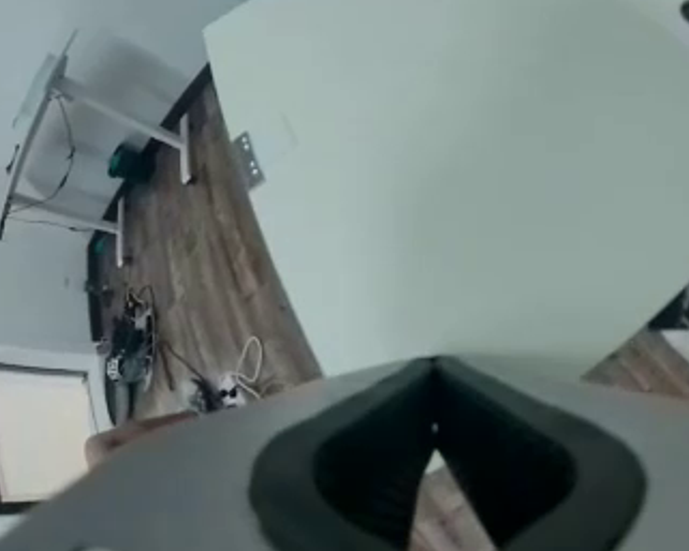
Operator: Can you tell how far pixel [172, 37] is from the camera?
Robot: Roughly 62.6 inches
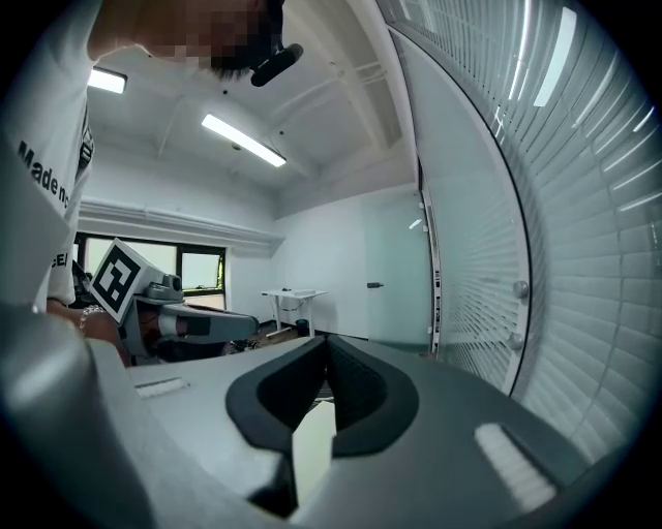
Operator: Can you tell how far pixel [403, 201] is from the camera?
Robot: Roughly 81.0 inches
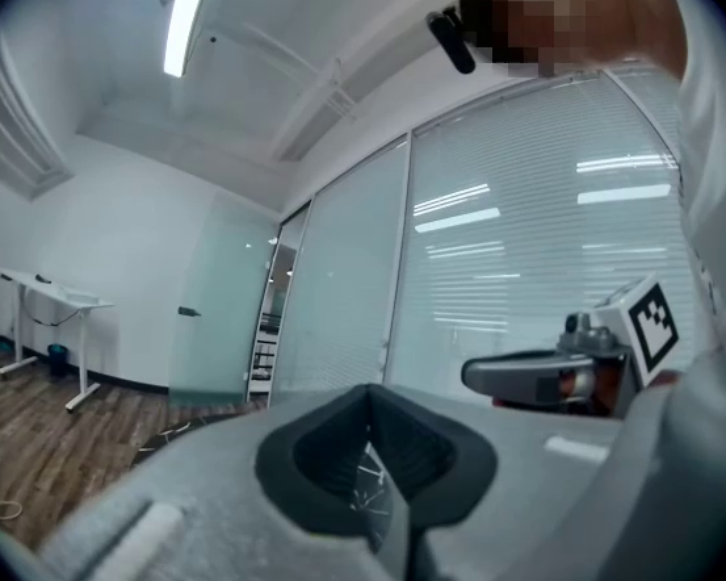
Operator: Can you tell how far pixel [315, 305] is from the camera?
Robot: Roughly 49.2 inches
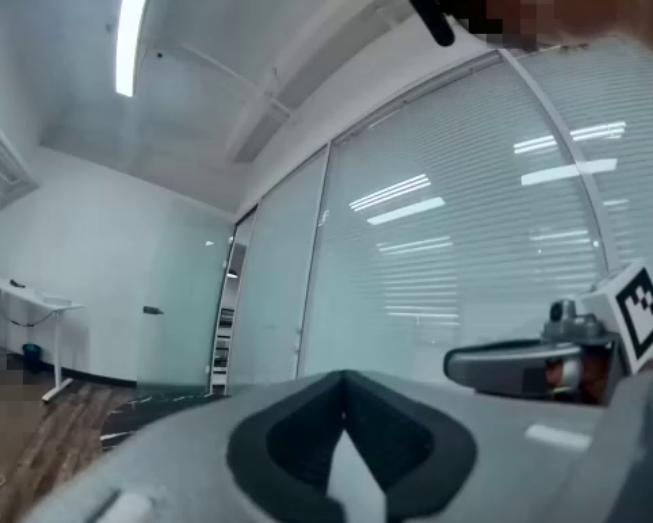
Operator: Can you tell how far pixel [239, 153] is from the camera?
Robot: Roughly 110.7 inches
